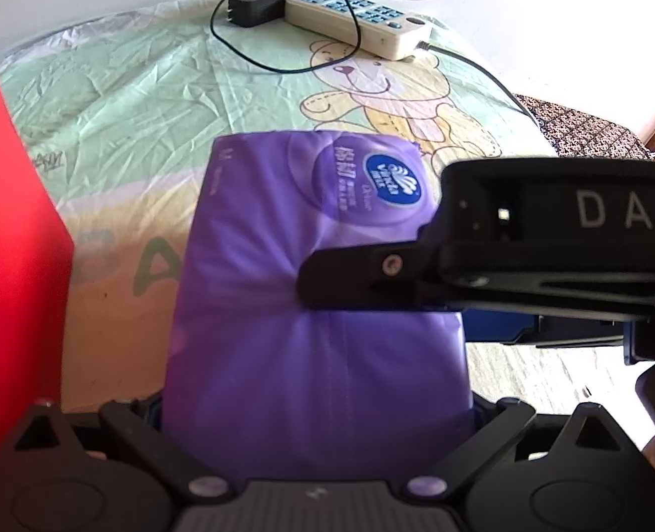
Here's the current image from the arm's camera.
est. distance the black adapter at pixel 256,6 to the spot at 65,231: 0.336 m
est. distance the spot at 222,355 to the white power strip at pixel 383,37: 0.360 m
est. distance the spot at 59,118 to the spot at 388,197: 0.306 m
est. distance the spot at 510,24 to the spot at 26,320: 0.752 m
